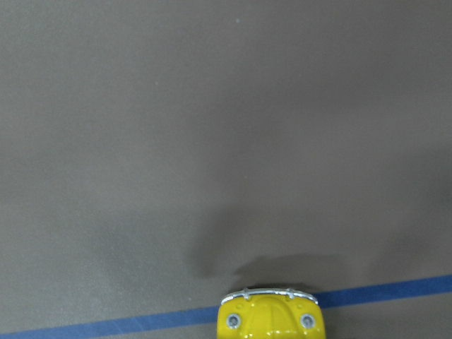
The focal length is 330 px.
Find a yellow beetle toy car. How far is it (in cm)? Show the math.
Position in the image: (256, 313)
Opposite edges: (218, 313), (321, 313)
Span in the image = 321 − 218 = 103 px
Physical span ≈ 4.4 cm
Distance = focal length × physical span ÷ span in the image = 330 × 4.4 ÷ 103 = 14.1 cm
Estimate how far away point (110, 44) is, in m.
0.13
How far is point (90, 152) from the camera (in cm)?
14.3
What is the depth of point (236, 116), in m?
0.13
